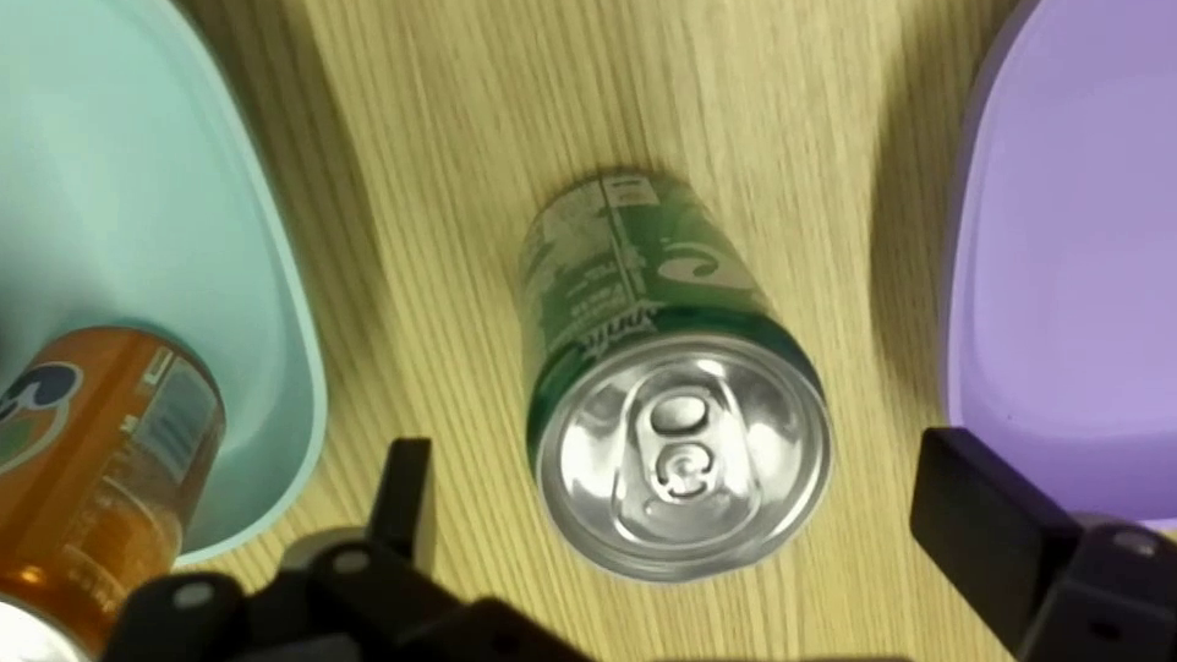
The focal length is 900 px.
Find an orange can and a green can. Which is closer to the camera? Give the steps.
Orange can: at (40, 526), depth ≈ 18.2 cm
Green can: at (678, 375), depth ≈ 15.5 cm
Compare the depths: 15.5 < 18.2
Closer to the camera: green can
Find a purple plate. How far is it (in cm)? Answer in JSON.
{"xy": [1136, 244], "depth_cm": 25.1}
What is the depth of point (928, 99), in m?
0.232
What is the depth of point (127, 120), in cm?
22.7
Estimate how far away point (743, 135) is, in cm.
23.6
